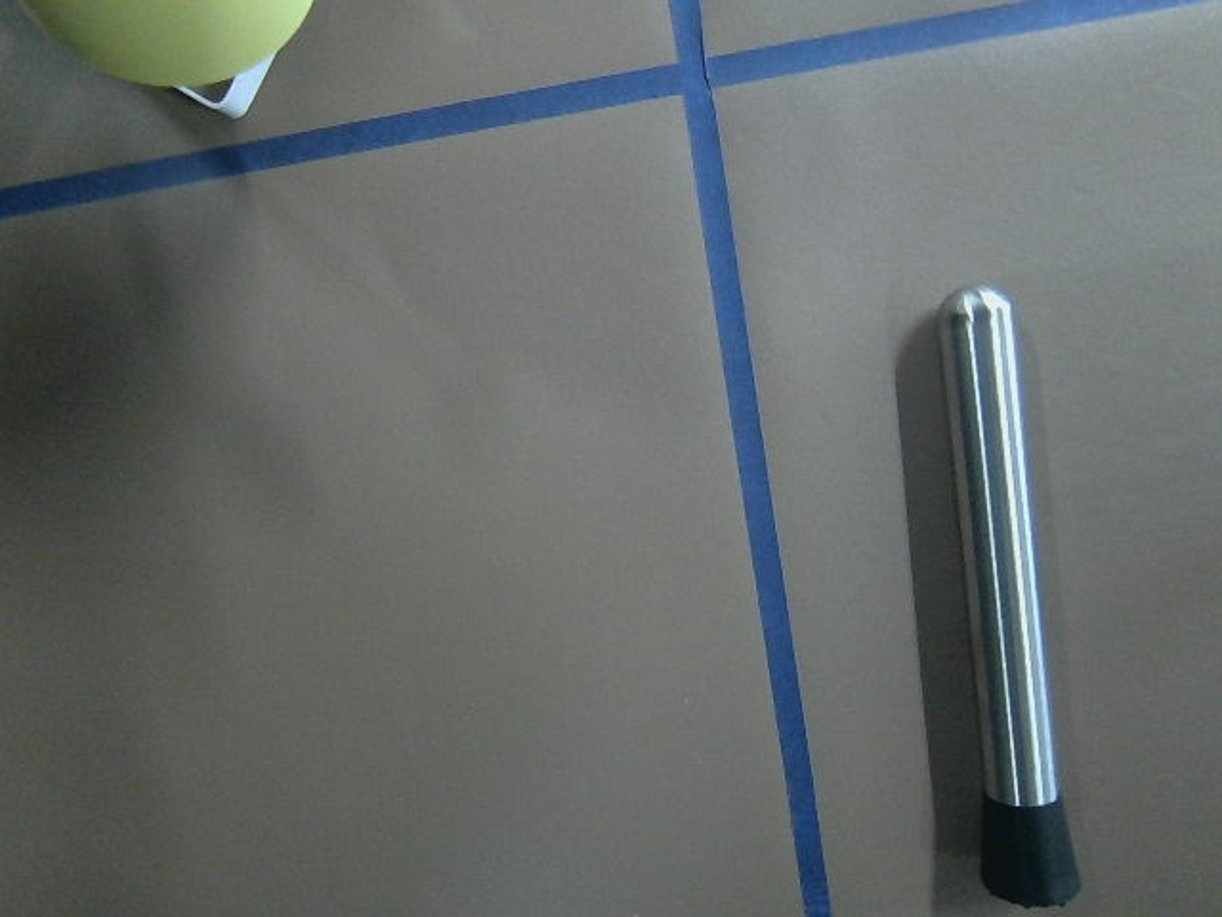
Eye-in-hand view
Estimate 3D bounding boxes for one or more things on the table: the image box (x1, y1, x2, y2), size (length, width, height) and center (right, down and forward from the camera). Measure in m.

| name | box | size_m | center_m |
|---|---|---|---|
| silver metal rod | [941, 288, 1060, 806] | [0.173, 0.024, 0.021] | [0.129, 0.031, 0.300] |

